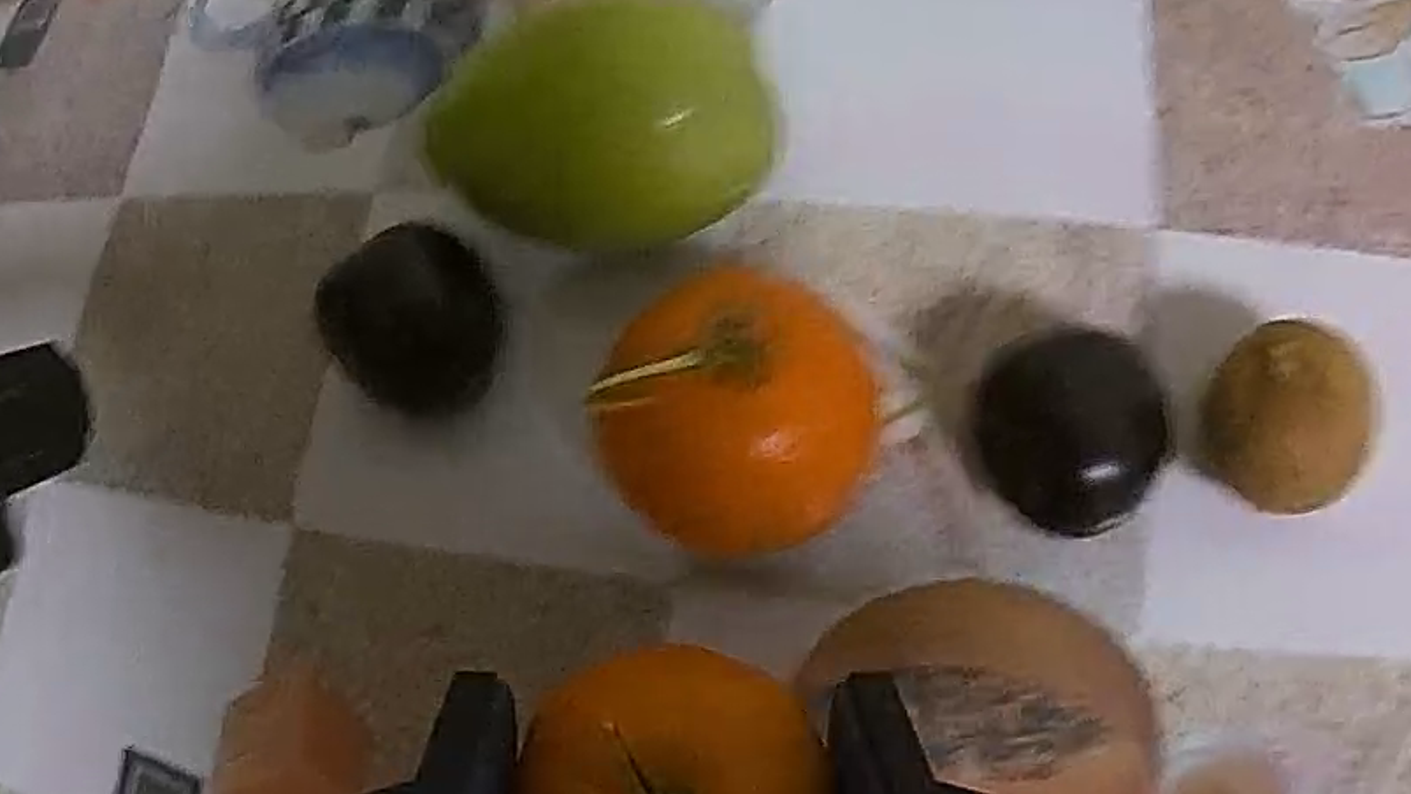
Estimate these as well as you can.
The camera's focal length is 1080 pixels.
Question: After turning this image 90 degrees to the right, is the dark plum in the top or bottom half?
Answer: Top.

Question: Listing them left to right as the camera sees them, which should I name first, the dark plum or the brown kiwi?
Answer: The dark plum.

